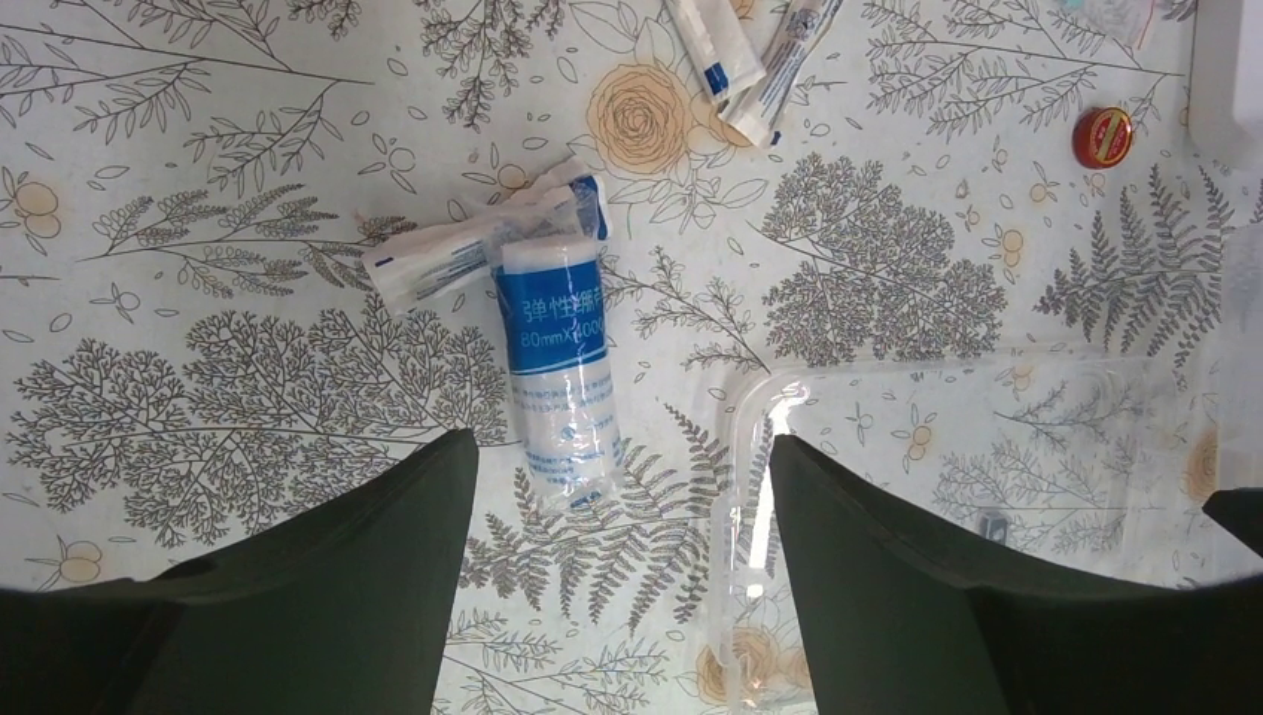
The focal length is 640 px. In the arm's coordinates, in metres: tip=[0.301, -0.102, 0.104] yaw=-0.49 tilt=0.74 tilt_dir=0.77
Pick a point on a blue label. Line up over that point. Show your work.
Blue label: at (550, 298)
Spot straight below the gripper: (573, 388)
Offset right in the picture ~ -0.008 m
Offset up in the picture ~ 0.030 m
Picture right, in the arm's axes = (cos(yaw), sin(yaw)) = (cos(-0.49), sin(-0.49)) = (0.882, -0.471)
Picture up, in the arm's axes = (-sin(yaw), cos(yaw)) = (0.471, 0.882)
Move = offset right * picture right + offset up * picture up = -0.008 * (0.882, -0.471) + 0.030 * (0.471, 0.882) = (0.007, 0.030) m
Target = tip + move = (0.301, -0.102) + (0.007, 0.030) = (0.308, -0.072) m
Distance to move = sqrt(0.007**2 + 0.030**2) = 0.031 m
Already lined up (within 0.02 m)? 0.031 >= 0.02, so no
